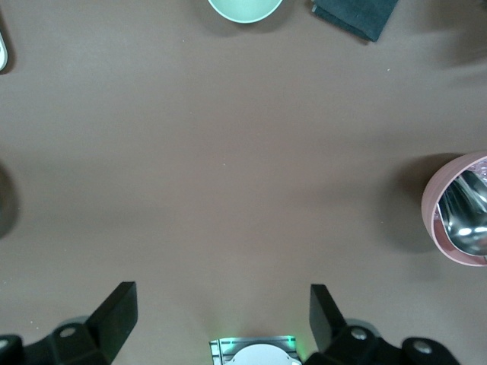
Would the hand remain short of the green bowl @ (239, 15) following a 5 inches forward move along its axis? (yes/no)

Yes

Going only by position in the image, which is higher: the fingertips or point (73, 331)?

The fingertips

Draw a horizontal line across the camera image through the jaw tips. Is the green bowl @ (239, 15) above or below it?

Above

